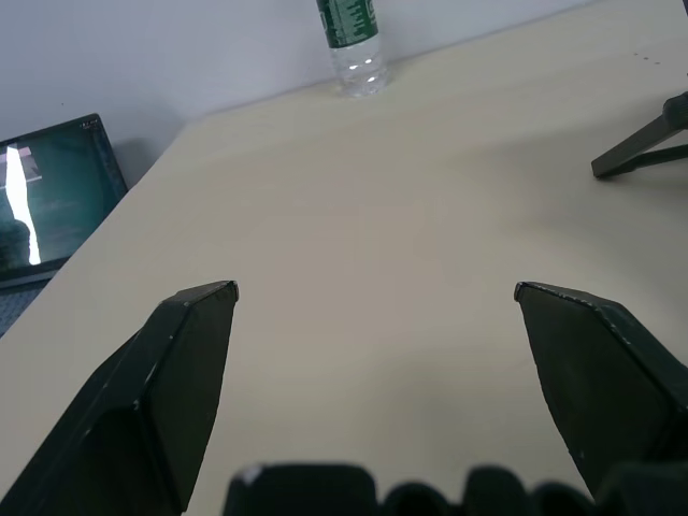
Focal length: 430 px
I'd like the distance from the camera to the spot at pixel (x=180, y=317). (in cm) Around 7.2 cm
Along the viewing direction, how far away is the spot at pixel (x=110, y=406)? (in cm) Around 5.8 cm
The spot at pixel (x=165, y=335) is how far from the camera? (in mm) Around 68 mm
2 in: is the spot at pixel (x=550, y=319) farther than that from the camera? Yes
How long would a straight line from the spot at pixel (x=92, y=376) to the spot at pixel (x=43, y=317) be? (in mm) Around 321 mm
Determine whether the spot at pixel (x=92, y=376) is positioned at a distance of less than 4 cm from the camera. No
